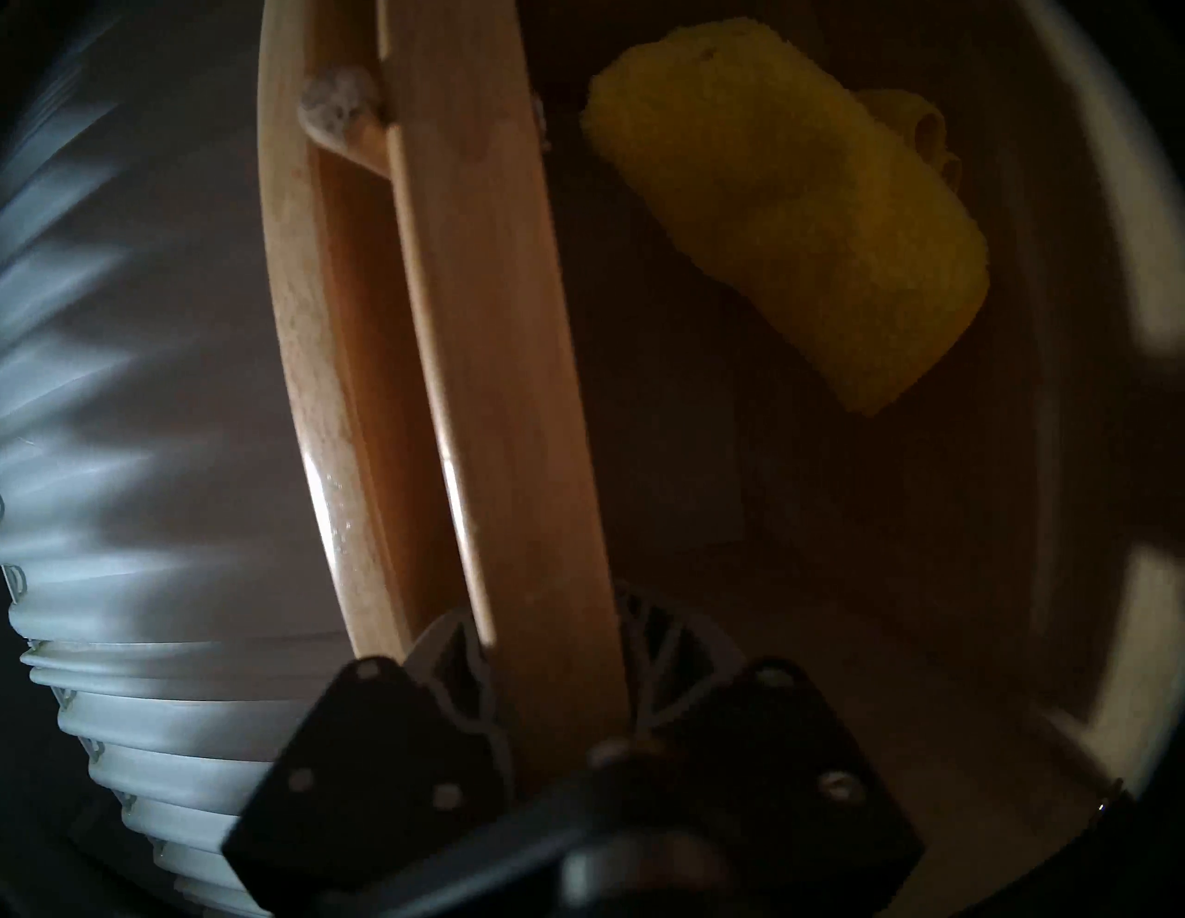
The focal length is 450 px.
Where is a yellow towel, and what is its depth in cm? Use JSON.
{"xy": [771, 176], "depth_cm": 13.9}
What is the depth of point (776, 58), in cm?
12.2
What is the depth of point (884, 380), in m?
0.155
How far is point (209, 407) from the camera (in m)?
0.833
